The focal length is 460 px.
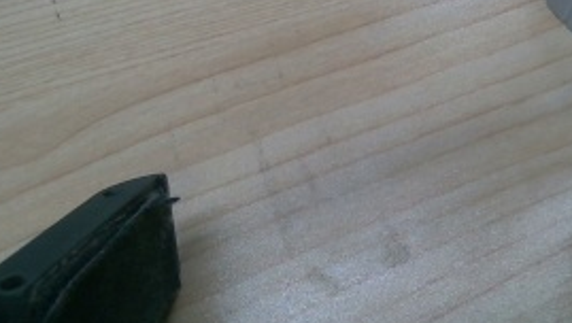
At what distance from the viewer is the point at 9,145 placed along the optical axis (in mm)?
118

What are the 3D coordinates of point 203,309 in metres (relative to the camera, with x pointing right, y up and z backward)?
(-0.016, -0.029, -0.094)

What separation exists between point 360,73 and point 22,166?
0.270 feet

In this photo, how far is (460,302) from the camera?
8.7cm

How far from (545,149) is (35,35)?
0.13 metres

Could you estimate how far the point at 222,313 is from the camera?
0.09 metres

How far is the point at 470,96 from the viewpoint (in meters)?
0.11

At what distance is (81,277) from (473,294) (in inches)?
2.71

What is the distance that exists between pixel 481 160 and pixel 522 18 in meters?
0.05

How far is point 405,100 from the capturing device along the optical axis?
0.360 ft

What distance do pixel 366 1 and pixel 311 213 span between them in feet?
0.21

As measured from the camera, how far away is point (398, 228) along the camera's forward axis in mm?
96

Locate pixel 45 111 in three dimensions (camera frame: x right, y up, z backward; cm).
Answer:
(-5.8, 1.2, -12.1)

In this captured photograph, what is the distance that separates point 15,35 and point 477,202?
127 mm

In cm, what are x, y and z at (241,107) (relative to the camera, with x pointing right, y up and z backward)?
(-1.0, 1.3, -11.5)

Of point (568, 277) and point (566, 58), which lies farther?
point (566, 58)

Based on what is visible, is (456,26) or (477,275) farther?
(456,26)

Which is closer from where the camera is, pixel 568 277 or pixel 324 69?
pixel 568 277

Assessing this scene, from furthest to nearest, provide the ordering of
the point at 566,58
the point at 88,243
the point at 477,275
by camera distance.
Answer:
1. the point at 566,58
2. the point at 477,275
3. the point at 88,243

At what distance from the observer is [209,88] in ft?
0.39

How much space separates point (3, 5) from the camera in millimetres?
140

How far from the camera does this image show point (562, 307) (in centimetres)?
8.4

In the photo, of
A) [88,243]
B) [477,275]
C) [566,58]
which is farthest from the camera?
[566,58]
